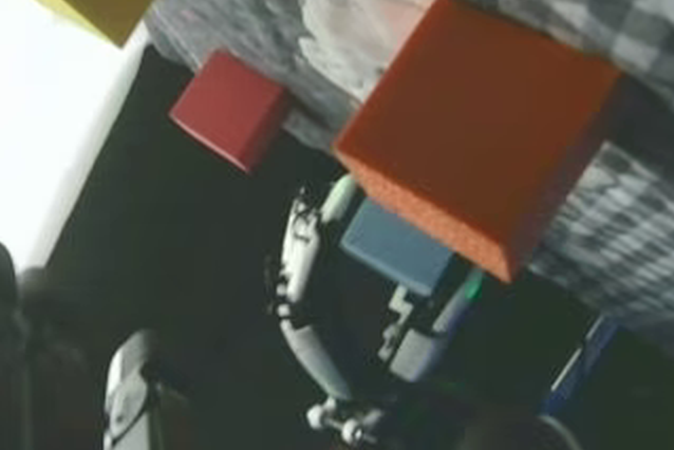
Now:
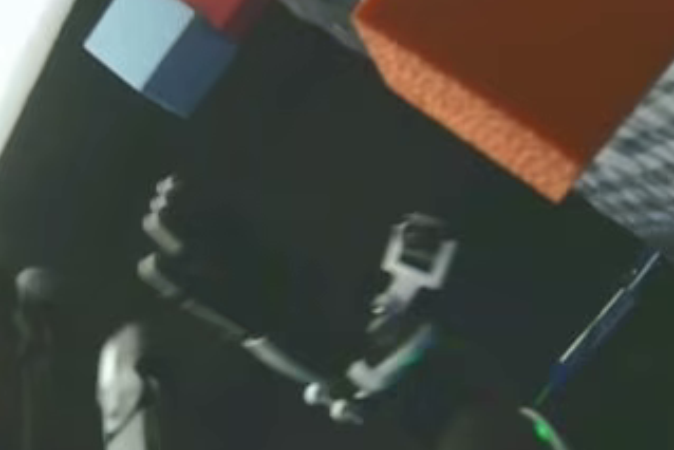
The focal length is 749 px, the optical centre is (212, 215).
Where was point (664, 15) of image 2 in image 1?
[556, 135]
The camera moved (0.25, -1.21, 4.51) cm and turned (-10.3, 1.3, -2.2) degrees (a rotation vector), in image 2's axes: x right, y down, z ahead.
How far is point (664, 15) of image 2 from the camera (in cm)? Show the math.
In image 1: (556, 135)
Lens distortion: too large to triangulate
Depth ~ 11.3 cm
